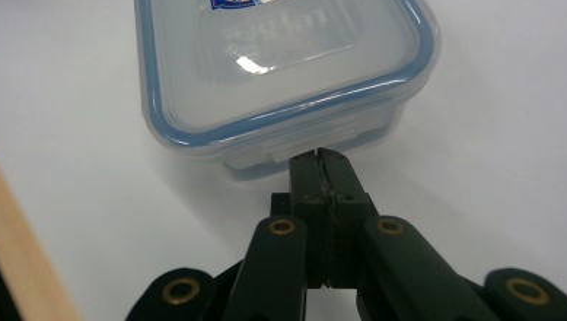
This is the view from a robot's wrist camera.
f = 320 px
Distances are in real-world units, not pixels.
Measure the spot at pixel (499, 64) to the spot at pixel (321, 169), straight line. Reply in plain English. It's about 10.7 centimetres.
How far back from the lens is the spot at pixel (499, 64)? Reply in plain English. The spot at pixel (499, 64) sits about 14.0 centimetres away.
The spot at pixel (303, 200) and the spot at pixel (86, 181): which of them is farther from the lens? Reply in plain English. The spot at pixel (86, 181) is farther.
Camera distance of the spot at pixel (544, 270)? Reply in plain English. Roughly 10.9 centimetres.
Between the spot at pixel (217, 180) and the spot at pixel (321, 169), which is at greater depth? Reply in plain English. Farther: the spot at pixel (217, 180)
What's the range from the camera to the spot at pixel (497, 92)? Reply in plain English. 13.5 centimetres or so.
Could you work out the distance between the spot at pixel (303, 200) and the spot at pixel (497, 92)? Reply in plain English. I'd say 11.2 centimetres.
